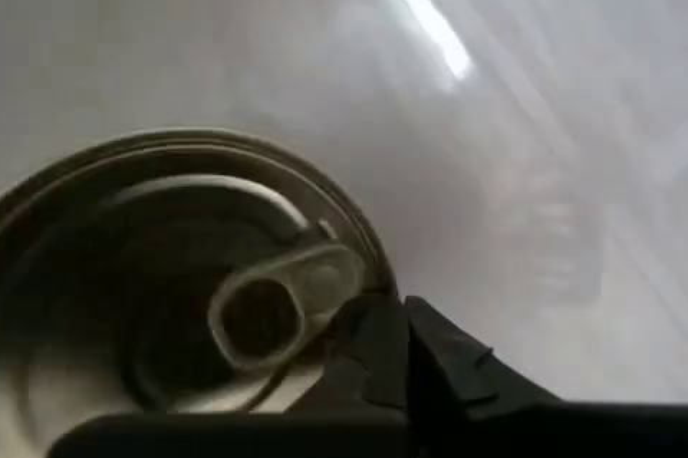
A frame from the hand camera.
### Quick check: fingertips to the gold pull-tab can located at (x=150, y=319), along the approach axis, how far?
0.6 cm

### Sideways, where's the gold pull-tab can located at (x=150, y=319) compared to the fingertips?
left by 6.3 cm

